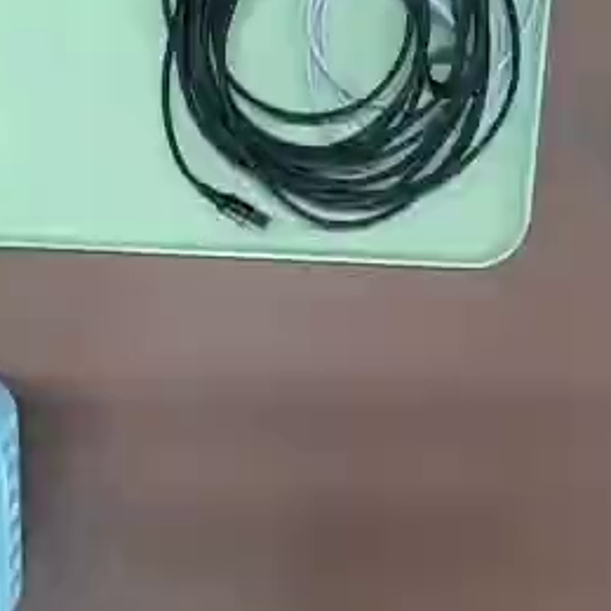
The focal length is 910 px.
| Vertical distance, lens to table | 58.6 cm |
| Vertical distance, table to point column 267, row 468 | 0.0 cm |
